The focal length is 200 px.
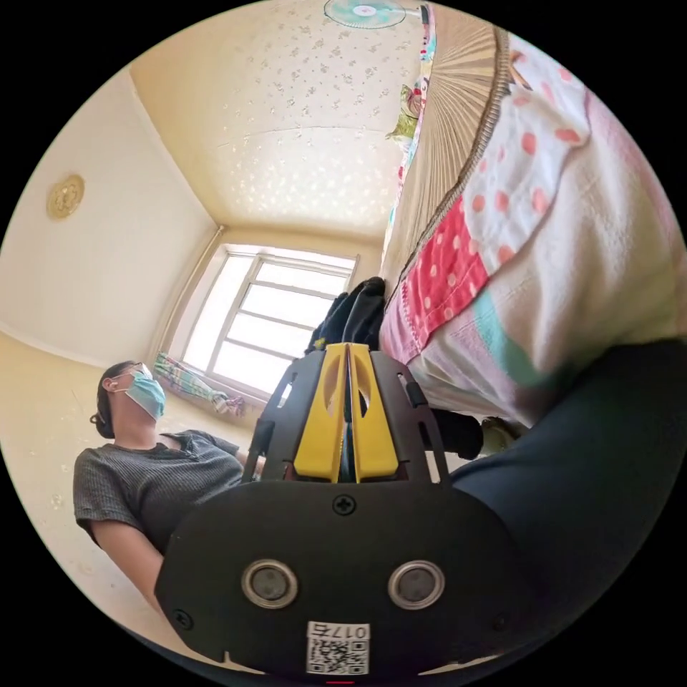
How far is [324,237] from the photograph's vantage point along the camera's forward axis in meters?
2.358

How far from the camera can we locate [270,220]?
223.8 cm

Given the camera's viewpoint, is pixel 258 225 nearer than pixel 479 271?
No

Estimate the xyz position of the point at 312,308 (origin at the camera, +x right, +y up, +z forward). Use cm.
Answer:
(-38.8, 50.9, 239.4)

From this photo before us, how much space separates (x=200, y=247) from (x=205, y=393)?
6.926 ft

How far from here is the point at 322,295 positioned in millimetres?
2415

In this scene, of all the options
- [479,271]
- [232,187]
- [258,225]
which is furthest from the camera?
[258,225]

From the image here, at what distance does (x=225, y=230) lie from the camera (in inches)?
96.81

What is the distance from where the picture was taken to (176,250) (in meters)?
1.882

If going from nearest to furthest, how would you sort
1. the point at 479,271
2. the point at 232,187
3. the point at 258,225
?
the point at 479,271 < the point at 232,187 < the point at 258,225

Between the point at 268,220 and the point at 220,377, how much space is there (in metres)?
2.123

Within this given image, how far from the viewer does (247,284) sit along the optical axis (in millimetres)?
2466

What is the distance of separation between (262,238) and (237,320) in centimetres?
118.2

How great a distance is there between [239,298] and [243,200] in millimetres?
1287

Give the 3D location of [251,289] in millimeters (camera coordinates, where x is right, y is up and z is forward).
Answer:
(-1262, 832, 2496)

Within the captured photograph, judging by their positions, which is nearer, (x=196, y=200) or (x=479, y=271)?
(x=479, y=271)

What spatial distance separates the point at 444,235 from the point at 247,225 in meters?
3.148

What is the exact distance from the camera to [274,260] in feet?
8.377

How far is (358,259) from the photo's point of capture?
2275 mm

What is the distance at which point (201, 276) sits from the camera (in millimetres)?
2297

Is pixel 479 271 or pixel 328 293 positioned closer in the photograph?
pixel 479 271

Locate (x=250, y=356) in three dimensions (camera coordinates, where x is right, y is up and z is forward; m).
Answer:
(-1.135, -0.064, 2.269)

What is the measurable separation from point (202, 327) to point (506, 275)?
10.067 ft
